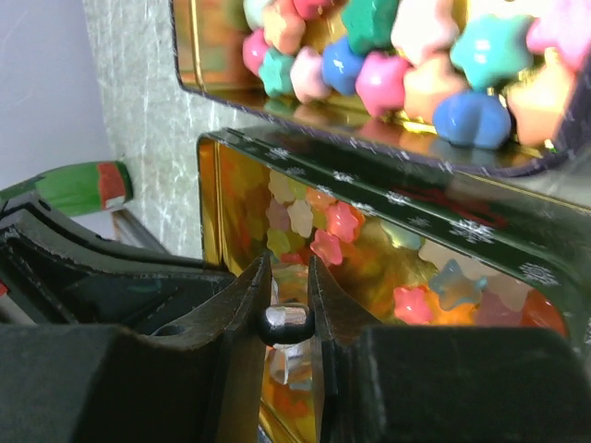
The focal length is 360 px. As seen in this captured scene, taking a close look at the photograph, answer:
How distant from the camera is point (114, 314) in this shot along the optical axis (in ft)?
0.62

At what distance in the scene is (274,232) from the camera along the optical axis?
0.22m

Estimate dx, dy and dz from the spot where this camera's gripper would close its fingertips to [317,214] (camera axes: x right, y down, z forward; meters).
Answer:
(0.013, -0.021, 0.046)

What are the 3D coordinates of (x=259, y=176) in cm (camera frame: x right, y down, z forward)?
(-2.5, -2.4, 20.6)

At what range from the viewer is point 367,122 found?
138 mm

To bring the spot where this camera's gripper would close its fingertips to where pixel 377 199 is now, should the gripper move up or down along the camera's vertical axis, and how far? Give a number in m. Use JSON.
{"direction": "up", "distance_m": 0.025}

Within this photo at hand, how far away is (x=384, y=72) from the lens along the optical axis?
0.440 ft

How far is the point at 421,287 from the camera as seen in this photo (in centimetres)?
15.4

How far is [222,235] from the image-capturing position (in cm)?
20.8

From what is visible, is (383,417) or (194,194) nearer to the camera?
(383,417)

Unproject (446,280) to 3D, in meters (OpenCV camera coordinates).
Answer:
(0.057, 0.024, 0.143)

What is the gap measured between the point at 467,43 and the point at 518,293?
82 millimetres

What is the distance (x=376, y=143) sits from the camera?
101 mm

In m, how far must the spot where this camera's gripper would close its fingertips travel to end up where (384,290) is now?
0.05

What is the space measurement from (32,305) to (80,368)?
0.513ft

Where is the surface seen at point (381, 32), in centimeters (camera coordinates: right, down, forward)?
(2.9, -6.7, 13.0)

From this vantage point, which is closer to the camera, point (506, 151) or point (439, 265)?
point (506, 151)

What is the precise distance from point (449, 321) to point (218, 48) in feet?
0.56

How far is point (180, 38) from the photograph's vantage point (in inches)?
6.88

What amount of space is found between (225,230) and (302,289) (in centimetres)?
5.6

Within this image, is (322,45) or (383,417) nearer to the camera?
(383,417)

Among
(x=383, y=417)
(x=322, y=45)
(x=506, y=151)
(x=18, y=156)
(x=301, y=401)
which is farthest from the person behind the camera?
(x=18, y=156)

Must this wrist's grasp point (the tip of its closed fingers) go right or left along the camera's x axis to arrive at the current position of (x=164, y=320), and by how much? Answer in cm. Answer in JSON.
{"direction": "left", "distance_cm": 7.3}

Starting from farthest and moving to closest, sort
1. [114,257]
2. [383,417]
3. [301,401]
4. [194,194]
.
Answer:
[194,194] → [301,401] → [114,257] → [383,417]

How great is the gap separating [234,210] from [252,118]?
0.07m

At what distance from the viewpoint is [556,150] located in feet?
0.23

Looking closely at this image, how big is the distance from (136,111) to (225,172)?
0.28 metres
